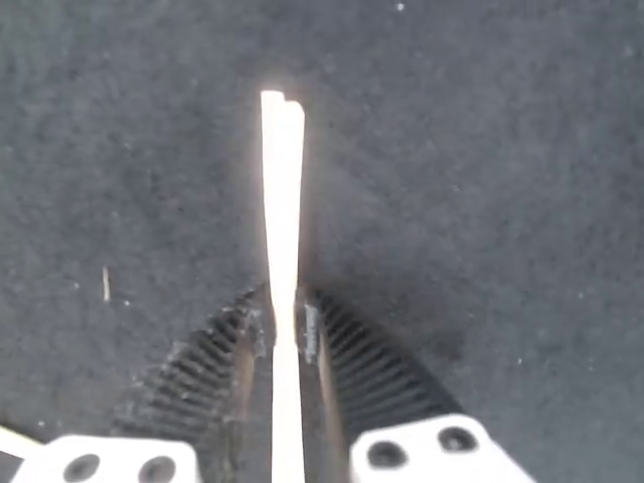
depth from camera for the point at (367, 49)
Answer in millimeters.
96
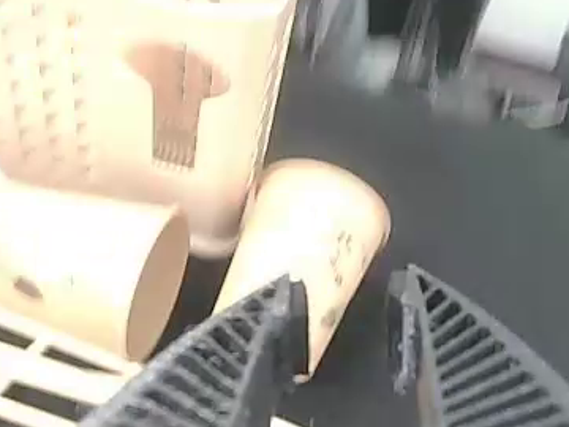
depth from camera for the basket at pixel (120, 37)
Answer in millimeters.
293
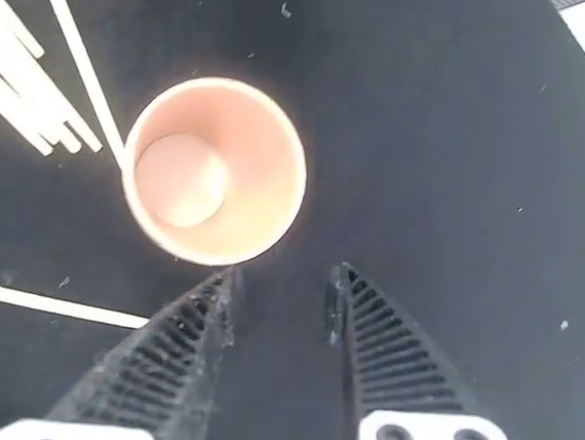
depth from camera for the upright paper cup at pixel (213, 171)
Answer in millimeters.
278
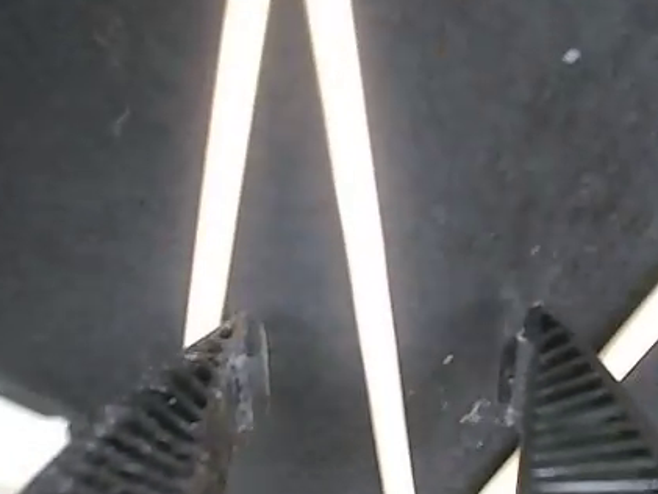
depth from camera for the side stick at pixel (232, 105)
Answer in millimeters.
118
